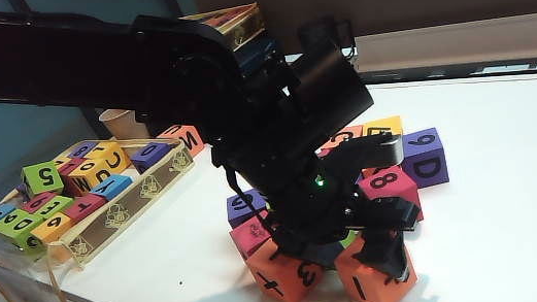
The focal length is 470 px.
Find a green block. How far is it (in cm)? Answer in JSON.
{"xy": [40, 176], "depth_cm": 81.6}
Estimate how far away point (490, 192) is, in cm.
52.5
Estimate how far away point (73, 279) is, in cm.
66.0
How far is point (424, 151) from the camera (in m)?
0.539
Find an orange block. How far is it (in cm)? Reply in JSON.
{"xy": [286, 278], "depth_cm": 46.4}
